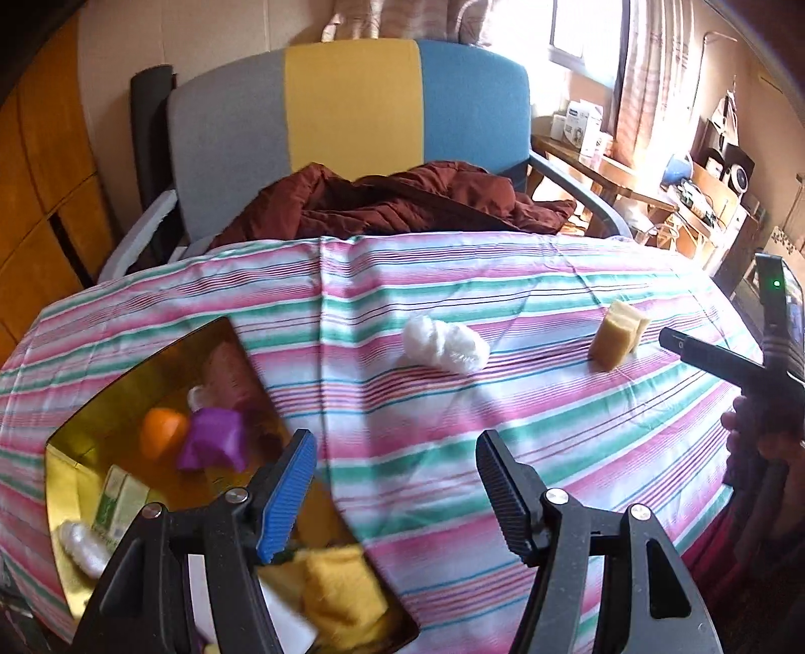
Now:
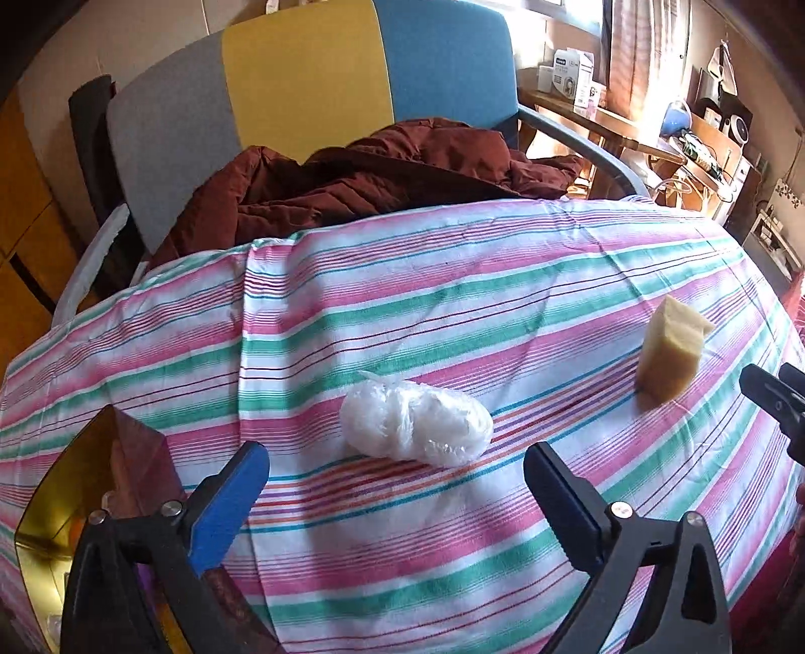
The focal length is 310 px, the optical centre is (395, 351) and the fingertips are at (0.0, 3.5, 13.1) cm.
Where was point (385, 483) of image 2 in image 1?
[422, 382]
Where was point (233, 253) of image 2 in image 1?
[306, 242]
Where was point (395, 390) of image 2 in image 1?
[432, 322]
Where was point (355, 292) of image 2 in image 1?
[401, 278]
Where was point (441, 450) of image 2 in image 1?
[459, 358]
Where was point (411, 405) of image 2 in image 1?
[444, 329]
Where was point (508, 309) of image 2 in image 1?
[502, 299]
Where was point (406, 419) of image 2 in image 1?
[440, 336]
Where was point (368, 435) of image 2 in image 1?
[418, 344]
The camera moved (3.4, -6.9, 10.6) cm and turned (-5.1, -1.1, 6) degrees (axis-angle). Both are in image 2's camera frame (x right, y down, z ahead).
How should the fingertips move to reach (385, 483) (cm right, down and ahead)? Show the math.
In image 1: (422, 382)
Lens distortion: small
Without the rotation = (422, 382) rotated by (5.1, 1.1, -6) degrees = (430, 351)
Shift in y = 351 - 483 = -132 px
Pixels from centre = 351 - 351 = 0 px
Depth = (focal length × move down - pixels from centre × move ahead) / shift = (310 × (-6.9) - 0 × 10.6) / (-132) = (-2139 - 0) / (-132) = -2139 / (-132) = 16.2 cm
Right of the camera ≈ -0.6 cm
Down from the camera ≈ 7.4 cm
Offset = (right, down, depth) - fingertips = (-0.6, 7.4, 16.2) - (0.0, 3.5, 13.1) = (-0.6, 3.9, 3.1) cm
Would closing now pinch that exact spot? no
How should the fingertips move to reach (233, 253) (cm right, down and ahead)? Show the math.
In image 1: (306, 242)
Lens distortion: too large to triangulate
Estimated depth ≈ 27.0 cm
Right of the camera ≈ -16.3 cm
Down from the camera ≈ -9.9 cm
Offset = (right, down, depth) - fingertips = (-16.3, -9.9, 27.0) - (0.0, 3.5, 13.1) = (-16.3, -13.4, 13.9) cm
Would closing now pinch that exact spot? no
